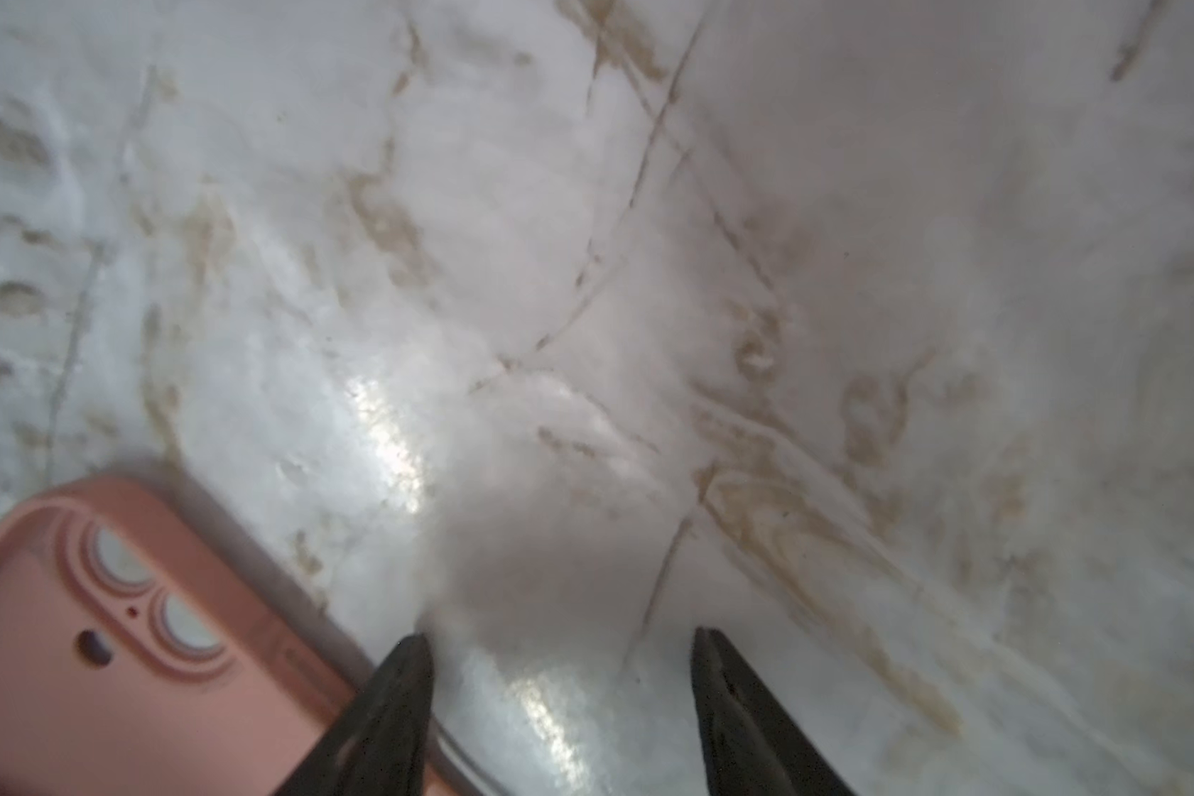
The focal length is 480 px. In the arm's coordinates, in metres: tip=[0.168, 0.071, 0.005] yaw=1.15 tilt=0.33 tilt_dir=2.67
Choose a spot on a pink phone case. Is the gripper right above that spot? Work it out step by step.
Pink phone case: pixel (74, 645)
Going straight down, the gripper lands at: (557, 655)
Gap right in the picture ~ -0.095 m
Gap up in the picture ~ 0.005 m
Picture right, in the arm's axes = (cos(yaw), sin(yaw)) = (cos(1.15), sin(1.15)) = (0.408, 0.913)
Picture up, in the arm's axes = (-sin(yaw), cos(yaw)) = (-0.913, 0.408)
Move = gap right * picture right + gap up * picture up = -0.095 * (0.408, 0.913) + 0.005 * (-0.913, 0.408) = (-0.043, -0.085) m
Target = tip + move = (0.168, 0.071) + (-0.043, -0.085) = (0.125, -0.014) m
Distance to move = sqrt((-0.043)**2 + (-0.085)**2) = 0.095 m
Lined up (within 0.02 m)? 0.095 >= 0.02, so no
